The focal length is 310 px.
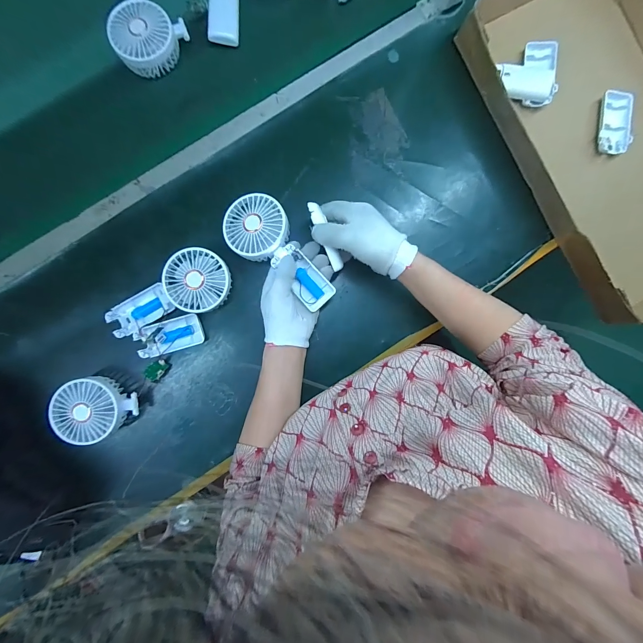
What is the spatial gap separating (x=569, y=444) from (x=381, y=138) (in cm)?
45.1

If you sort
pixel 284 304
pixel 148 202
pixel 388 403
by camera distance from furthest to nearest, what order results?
pixel 148 202 > pixel 284 304 > pixel 388 403

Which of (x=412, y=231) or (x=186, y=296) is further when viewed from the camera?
(x=412, y=231)

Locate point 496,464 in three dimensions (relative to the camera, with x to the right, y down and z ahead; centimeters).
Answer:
(13.1, 10.8, 23.0)

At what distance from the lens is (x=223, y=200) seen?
0.457 metres

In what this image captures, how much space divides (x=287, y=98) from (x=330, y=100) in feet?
0.215

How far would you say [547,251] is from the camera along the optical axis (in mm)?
485

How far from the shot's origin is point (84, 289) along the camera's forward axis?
452 millimetres

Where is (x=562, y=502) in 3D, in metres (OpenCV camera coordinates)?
(0.153, 0.115, 0.194)

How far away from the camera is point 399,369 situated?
35.1cm

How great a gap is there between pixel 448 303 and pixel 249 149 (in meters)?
0.365

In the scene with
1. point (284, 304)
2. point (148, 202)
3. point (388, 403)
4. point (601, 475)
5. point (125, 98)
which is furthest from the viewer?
point (125, 98)

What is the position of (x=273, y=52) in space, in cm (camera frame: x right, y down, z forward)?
(-7.6, -42.5, 48.4)

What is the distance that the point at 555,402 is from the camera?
243mm

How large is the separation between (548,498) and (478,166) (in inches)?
18.81

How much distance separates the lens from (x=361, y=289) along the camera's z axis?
474mm

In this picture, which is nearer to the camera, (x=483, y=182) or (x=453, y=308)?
(x=453, y=308)

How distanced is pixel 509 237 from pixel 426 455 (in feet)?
1.304

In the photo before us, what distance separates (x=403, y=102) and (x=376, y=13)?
0.145 m

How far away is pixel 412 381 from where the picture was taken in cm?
32.9

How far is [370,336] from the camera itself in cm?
47.9

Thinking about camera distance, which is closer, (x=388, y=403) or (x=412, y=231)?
(x=388, y=403)

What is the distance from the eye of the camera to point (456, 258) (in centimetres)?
47.9
